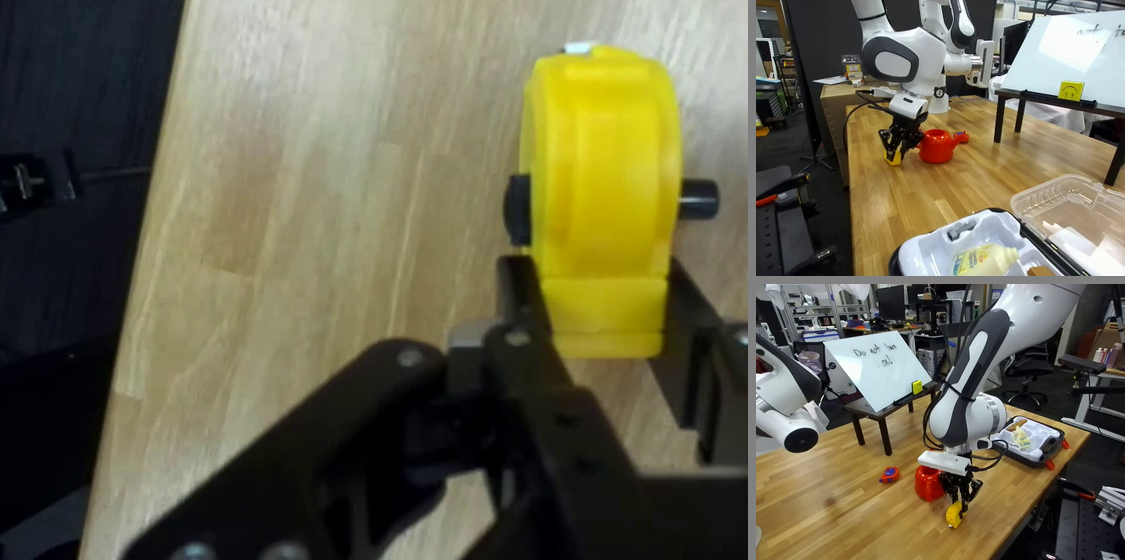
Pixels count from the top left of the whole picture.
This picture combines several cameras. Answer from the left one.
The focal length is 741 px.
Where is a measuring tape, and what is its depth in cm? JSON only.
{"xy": [603, 164], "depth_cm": 14.4}
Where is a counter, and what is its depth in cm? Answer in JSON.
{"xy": [297, 54], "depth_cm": 20.4}
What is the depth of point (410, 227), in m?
0.201
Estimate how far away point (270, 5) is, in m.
0.204
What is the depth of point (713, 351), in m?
0.130
